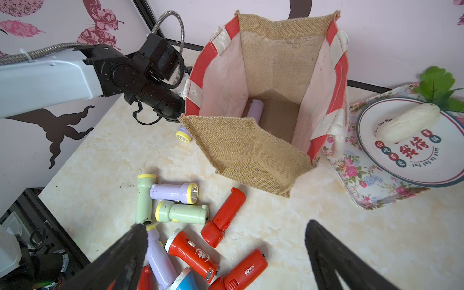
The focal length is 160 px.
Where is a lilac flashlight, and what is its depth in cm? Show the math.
Location: (184, 193)
Endpoints: (149, 193), (198, 193)
Size in the image = 198 − 149 = 49 px
Real size ≈ 12.5 cm
Distance from the camera = focal length × real size / size in the image = 160 × 12.5 / 49 = 40.8 cm
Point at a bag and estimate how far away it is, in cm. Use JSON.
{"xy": [281, 62], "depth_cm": 34.3}
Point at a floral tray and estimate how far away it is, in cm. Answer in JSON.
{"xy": [374, 189], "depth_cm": 34.9}
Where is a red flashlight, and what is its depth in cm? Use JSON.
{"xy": [213, 230], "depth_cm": 34.6}
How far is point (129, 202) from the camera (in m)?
0.45
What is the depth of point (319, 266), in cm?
8.3
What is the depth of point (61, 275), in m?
0.39
